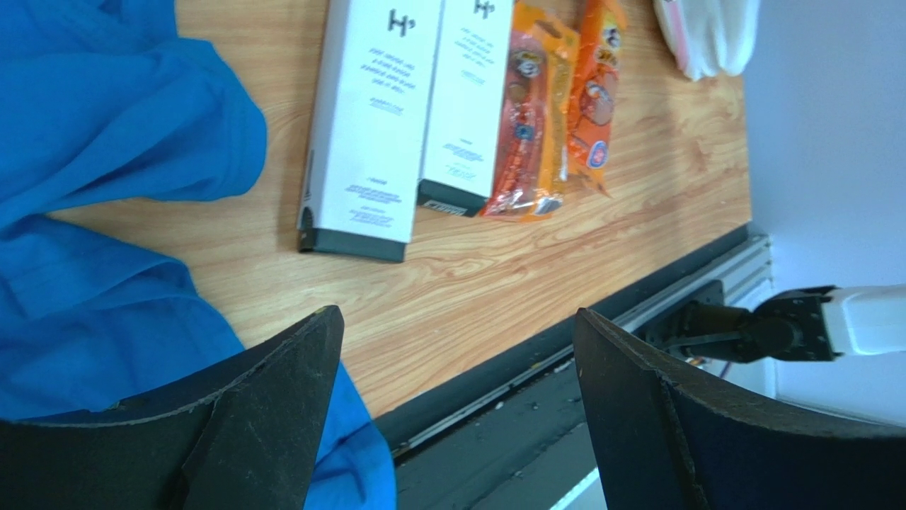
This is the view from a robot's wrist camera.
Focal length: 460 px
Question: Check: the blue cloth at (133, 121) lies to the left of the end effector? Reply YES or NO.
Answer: YES.

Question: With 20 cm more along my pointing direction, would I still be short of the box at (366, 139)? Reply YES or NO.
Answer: NO.

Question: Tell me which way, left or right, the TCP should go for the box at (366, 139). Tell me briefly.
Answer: left

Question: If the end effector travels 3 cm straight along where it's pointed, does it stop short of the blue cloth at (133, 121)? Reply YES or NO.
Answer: YES.

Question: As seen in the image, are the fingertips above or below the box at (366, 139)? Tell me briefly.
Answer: In the image, the fingertips are below the box at (366, 139).

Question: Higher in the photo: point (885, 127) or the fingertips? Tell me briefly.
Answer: Point (885, 127) is higher in the photo.

